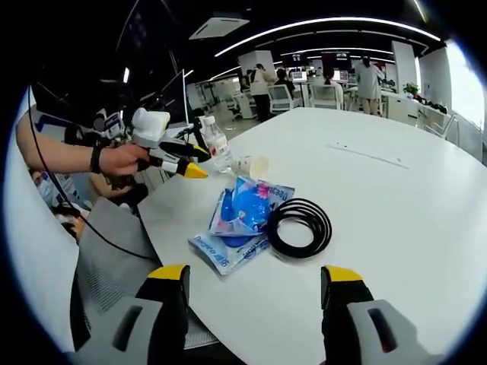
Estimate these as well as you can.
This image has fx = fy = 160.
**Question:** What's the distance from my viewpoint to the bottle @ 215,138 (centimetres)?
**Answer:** 42.6 centimetres

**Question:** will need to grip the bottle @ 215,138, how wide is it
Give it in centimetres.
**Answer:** 5.7 centimetres

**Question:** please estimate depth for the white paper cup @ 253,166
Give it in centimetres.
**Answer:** 38.8 centimetres

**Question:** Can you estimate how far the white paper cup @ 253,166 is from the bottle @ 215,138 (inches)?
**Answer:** 5.6 inches

